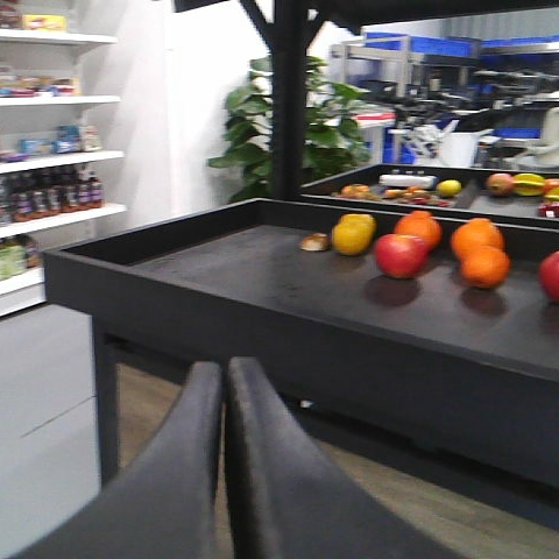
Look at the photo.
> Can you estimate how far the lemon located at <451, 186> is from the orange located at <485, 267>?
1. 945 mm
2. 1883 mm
1
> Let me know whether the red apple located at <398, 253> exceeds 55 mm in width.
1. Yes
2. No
1
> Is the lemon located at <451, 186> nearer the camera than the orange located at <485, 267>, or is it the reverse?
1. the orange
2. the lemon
1
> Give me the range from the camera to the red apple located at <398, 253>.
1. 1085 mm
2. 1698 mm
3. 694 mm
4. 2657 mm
1
